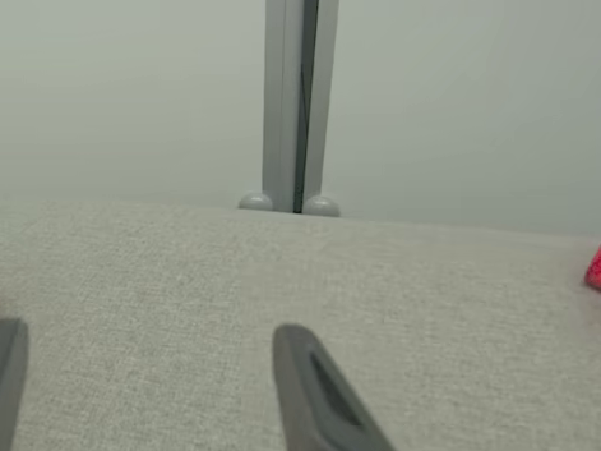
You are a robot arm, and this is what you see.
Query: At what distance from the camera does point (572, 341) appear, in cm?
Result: roughly 29.5 centimetres
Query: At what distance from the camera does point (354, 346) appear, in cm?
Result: roughly 27.7 centimetres
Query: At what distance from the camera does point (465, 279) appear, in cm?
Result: roughly 34.4 centimetres
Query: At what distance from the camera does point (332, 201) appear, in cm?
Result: roughly 71.5 centimetres
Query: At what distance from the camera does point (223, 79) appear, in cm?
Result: roughly 66.1 centimetres
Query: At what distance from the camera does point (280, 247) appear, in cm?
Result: roughly 36.7 centimetres
